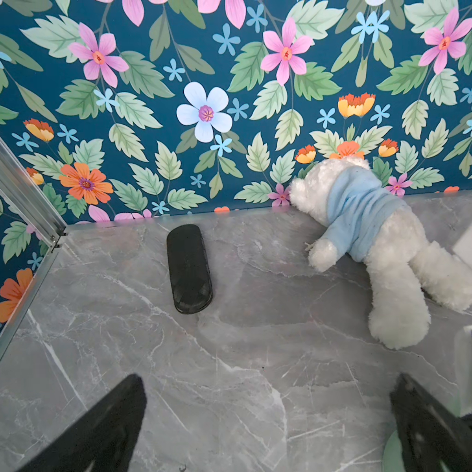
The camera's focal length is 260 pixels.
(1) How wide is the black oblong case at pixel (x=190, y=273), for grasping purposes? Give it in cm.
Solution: 6.0 cm
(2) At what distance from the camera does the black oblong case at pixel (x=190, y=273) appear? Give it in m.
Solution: 0.405 m
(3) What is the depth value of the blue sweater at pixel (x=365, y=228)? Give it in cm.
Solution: 37.7 cm
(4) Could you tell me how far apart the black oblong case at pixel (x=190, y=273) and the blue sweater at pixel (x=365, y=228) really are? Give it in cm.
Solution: 26.8 cm
